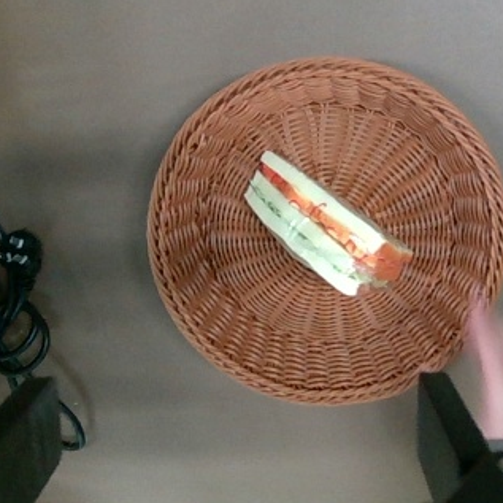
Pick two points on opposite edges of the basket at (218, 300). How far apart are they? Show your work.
True span ≈ 28.9 cm
Edge pixels: (329, 59), (329, 403)
Apparent span = 403 − 59 = 344 px
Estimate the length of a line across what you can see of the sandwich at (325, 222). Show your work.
True span ≈ 5.4 cm
Edge pixels: (299, 259), (340, 203)
Apparent span = √((340 − 299)² + (259 − 203)²) = 69 px
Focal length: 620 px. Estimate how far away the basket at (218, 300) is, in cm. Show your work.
Distance = focal length × true span ÷ apparent span = 620 × 28.9 ÷ 344 = 52.1 cm
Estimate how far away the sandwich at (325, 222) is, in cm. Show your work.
Distance = focal length × true span ÷ apparent span = 620 × 5.4 ÷ 69 = 48.5 cm
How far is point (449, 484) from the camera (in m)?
0.122
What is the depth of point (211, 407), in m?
0.600
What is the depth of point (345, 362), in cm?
54.7
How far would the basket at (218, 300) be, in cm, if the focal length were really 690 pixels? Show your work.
Distance = focal length × true span ÷ apparent span = 690 × 28.9 ÷ 344 = 58.0 cm
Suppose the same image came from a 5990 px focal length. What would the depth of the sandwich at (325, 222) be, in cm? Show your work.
Distance = focal length × true span ÷ apparent span = 5990 × 5.4 ÷ 69 = 468.8 cm
